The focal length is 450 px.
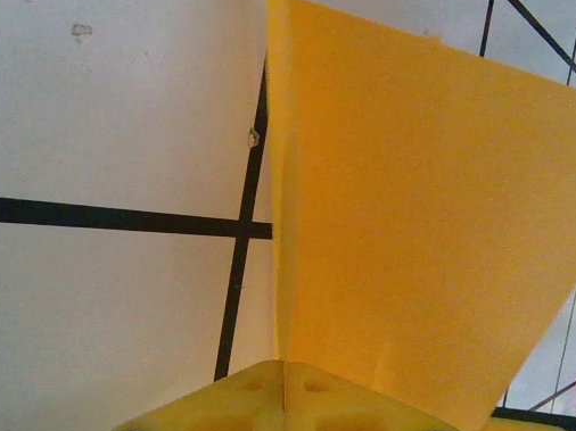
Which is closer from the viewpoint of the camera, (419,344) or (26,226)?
(26,226)

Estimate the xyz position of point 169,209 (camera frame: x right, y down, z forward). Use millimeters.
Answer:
(-24, -1, 91)

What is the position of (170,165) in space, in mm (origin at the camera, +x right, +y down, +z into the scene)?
(-24, -10, 89)

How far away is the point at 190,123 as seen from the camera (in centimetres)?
9.1

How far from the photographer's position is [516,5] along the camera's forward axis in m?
0.184

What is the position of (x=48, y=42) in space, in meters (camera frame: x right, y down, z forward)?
(-0.039, -0.028, 0.071)

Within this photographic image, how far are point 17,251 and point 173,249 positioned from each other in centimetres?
2.9

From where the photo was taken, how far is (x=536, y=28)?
20.2cm

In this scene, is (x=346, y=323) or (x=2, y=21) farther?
(x=346, y=323)

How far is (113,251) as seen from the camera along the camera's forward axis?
8.4 centimetres

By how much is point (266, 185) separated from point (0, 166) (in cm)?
5.6

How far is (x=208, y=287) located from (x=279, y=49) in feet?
0.184

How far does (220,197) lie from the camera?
0.324ft

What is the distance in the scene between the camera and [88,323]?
3.25 inches

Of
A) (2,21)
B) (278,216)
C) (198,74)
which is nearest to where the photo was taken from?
(2,21)

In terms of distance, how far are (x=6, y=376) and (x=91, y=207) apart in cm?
3.2

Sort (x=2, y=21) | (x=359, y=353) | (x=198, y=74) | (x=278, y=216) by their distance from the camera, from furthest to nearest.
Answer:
(x=359, y=353), (x=278, y=216), (x=198, y=74), (x=2, y=21)

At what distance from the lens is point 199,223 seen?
0.316ft

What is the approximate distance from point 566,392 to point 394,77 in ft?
1.104

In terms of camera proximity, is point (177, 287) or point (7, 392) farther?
point (177, 287)

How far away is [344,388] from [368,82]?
2.88 inches

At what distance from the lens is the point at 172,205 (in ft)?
0.299

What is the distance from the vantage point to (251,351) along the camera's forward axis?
0.112 m
